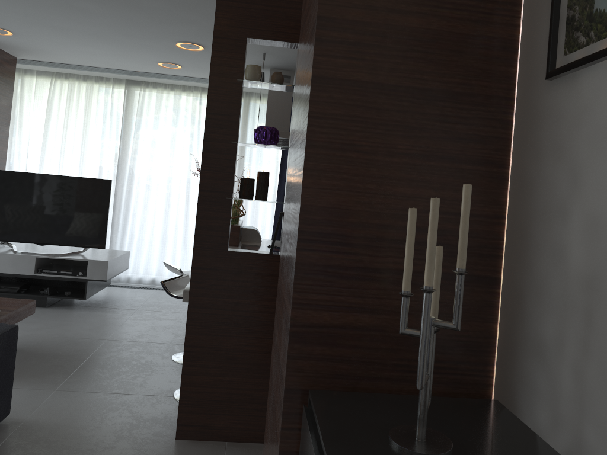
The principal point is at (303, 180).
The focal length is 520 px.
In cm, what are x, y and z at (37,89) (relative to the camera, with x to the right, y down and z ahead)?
(-333, -115, 654)

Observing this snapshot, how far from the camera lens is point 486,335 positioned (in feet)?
3.57

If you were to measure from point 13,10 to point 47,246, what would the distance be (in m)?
2.67

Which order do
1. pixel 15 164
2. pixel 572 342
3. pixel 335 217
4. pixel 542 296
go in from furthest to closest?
pixel 15 164
pixel 335 217
pixel 542 296
pixel 572 342

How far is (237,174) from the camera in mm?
6677

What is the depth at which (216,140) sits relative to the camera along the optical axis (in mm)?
2723

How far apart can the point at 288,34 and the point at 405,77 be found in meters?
1.80

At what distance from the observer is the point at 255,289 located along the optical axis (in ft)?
8.94

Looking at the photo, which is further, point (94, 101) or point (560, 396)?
point (94, 101)

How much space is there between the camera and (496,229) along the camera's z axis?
1.09m

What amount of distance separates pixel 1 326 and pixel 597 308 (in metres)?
2.78

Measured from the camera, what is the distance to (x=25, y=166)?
6.50m

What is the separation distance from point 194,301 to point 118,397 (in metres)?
0.97

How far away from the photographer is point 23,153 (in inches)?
257

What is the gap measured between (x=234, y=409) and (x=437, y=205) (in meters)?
2.29

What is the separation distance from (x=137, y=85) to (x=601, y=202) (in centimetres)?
649

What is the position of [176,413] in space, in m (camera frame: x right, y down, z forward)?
(-0.72, 1.32, 2.98)

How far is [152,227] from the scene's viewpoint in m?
6.59

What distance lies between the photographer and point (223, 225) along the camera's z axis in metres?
2.72

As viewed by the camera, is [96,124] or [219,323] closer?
[219,323]

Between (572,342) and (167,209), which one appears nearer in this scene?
(572,342)

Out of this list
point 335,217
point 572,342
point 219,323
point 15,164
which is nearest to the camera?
point 572,342

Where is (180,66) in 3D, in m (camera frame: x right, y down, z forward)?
(-1.30, -1.21, 5.52)
